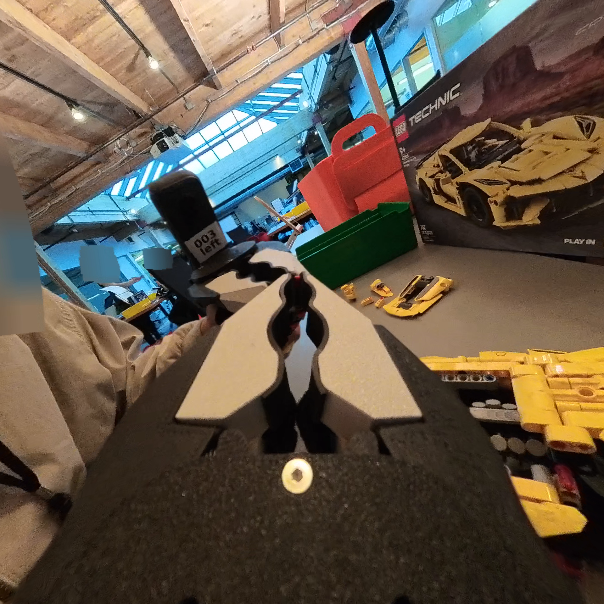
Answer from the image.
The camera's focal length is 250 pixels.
How far is the surface at column 588, row 2 from the surface at column 168, row 436 (cm)?
~41.2 cm.
Based on this photo, what's the distance between the surface at column 126, row 112 and the surface at column 494, row 40 (cm)?
~565.8 cm.
From the camera, how far is the surface at column 494, row 40 (cm)?
~27.8 cm.
Tell me how far into the scene the surface at column 126, row 112 sits, measured from the camera. I need it in cm.
~412.5 cm.
